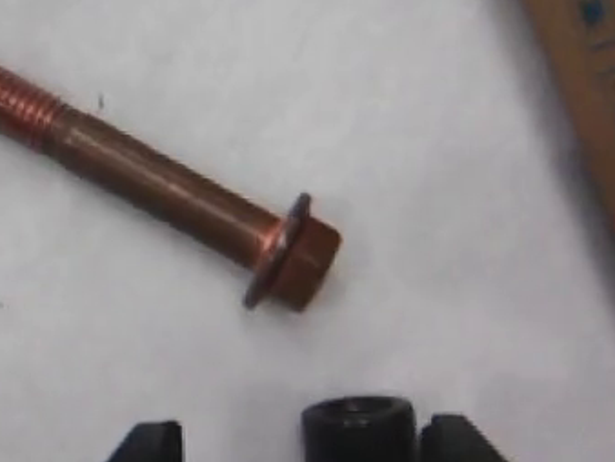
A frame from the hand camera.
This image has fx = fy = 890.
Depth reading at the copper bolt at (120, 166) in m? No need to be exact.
0.14 m
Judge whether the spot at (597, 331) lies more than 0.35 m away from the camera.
No
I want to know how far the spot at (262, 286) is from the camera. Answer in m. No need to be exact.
0.14 m
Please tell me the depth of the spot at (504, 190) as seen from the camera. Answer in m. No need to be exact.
0.16 m
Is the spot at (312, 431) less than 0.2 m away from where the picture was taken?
Yes
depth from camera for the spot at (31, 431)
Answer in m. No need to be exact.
0.15 m
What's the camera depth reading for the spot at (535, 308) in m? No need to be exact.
0.16 m
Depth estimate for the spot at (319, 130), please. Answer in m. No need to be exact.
0.15 m
